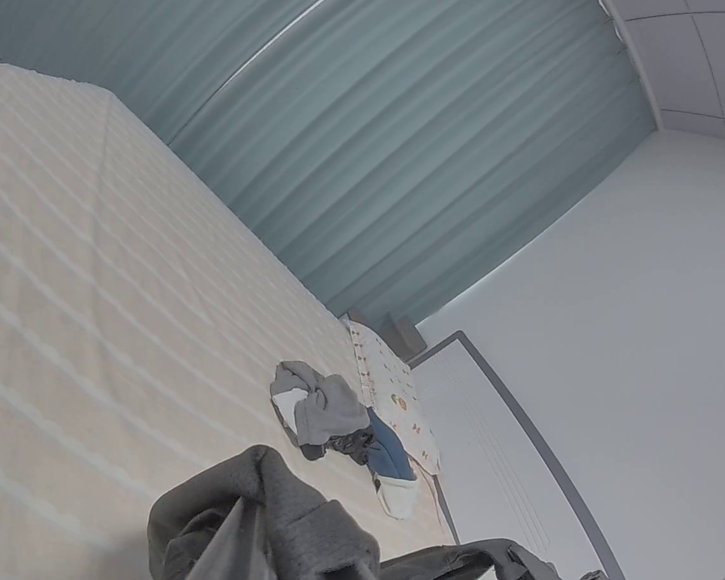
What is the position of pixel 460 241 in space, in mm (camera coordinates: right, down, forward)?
(564, -278, 1918)

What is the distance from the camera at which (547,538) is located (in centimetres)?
82.0

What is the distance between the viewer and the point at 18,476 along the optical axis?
0.507 ft

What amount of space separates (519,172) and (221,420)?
1.960m

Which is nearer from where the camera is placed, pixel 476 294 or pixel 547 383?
pixel 547 383

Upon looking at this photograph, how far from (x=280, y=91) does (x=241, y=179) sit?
0.461 m

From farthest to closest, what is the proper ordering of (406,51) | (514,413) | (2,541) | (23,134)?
(406,51), (514,413), (23,134), (2,541)

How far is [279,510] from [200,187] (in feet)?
4.328

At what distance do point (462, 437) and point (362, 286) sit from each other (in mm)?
970

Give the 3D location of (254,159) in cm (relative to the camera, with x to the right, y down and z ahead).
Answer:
(-49.9, -64.3, 149.9)

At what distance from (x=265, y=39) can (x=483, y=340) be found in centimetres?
177.0

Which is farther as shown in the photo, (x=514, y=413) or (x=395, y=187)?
(x=395, y=187)

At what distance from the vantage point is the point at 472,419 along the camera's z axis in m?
1.336

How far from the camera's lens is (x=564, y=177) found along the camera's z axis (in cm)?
188.4

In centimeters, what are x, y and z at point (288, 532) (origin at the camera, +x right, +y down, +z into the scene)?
(-1.5, 5.7, 6.4)

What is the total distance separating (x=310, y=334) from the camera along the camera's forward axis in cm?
110.7

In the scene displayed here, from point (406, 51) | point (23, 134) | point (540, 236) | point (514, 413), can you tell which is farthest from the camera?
point (540, 236)

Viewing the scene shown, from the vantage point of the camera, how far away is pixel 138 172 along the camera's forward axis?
2.477 ft

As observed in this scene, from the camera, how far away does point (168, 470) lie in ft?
1.024

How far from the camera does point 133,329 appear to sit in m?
0.408

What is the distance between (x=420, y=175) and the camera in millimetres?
1712

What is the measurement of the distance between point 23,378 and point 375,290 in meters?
1.778

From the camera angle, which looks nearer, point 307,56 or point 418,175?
point 307,56
